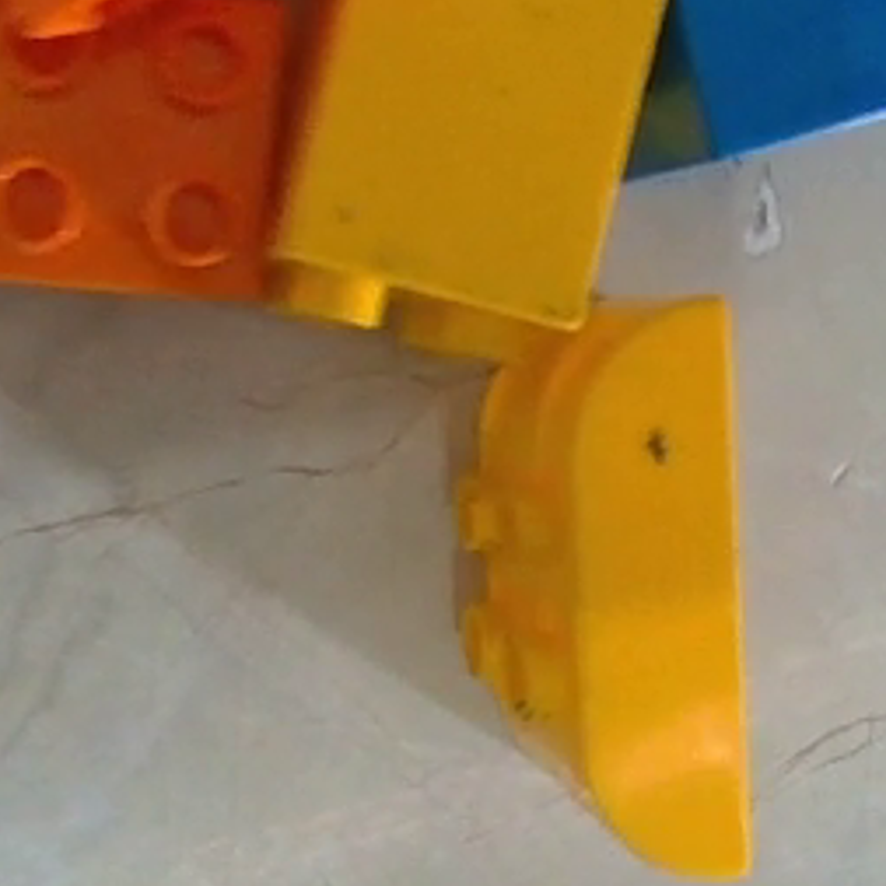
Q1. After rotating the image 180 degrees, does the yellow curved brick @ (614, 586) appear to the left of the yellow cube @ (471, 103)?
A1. Yes

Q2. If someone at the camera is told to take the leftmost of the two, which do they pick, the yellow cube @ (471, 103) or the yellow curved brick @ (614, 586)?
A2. The yellow cube

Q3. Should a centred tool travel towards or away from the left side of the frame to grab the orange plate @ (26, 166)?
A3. Towards

